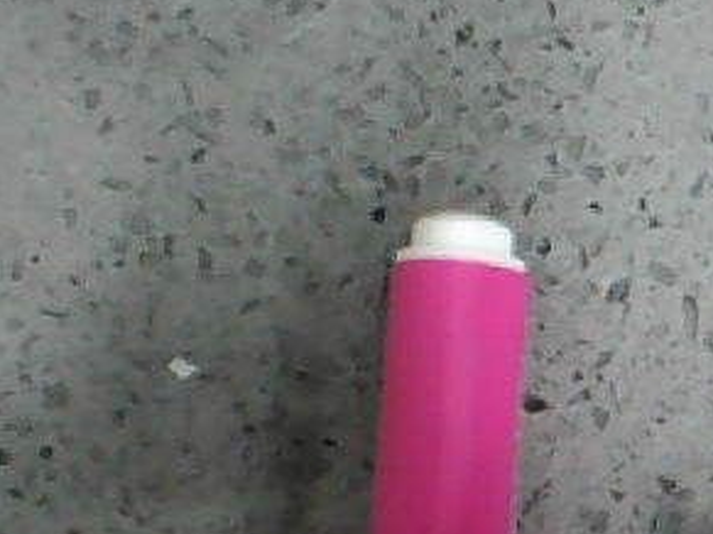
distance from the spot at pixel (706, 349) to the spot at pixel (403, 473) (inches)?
It comes to 1.5 inches.

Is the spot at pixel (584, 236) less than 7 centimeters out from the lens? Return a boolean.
false

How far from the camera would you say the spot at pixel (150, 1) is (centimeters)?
Close to 16.0 centimeters.

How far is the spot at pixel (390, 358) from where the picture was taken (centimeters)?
Roughly 13.4 centimeters from the viewpoint.

